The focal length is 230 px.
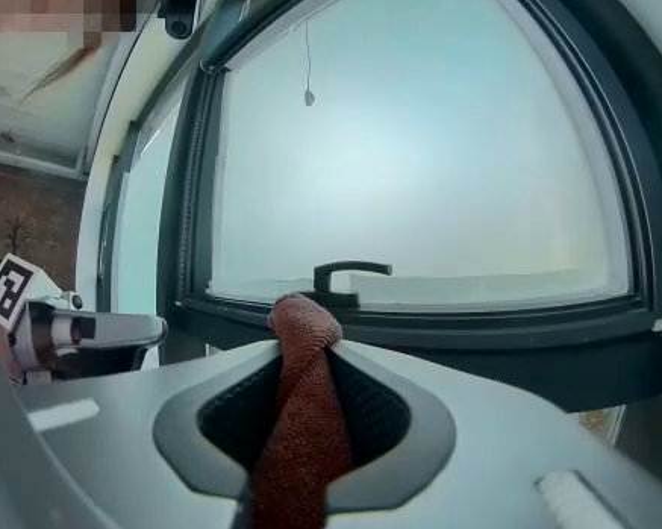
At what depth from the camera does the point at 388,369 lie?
8.0 cm

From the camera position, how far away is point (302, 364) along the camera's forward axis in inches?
3.64

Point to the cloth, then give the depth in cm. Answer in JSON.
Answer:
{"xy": [297, 444], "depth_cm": 8.7}

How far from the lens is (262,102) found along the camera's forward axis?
49.2cm

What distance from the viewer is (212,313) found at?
43.0 cm

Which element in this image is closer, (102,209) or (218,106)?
(218,106)

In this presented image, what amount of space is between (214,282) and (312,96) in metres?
0.509

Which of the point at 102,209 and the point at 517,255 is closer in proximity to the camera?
the point at 517,255

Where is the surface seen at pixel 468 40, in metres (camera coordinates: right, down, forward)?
(0.236, -0.349, 0.236)

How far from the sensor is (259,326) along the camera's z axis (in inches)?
14.63

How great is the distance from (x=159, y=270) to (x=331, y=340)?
2.086 feet

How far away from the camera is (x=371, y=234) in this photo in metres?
0.340

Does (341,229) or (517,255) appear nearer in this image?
(517,255)

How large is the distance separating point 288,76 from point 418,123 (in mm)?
378

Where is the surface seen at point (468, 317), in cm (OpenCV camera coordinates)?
(14.3, 5.8, 22.3)

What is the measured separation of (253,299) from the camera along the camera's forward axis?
1.447 feet

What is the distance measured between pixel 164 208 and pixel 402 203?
2.023 feet

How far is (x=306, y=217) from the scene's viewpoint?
40.6 cm
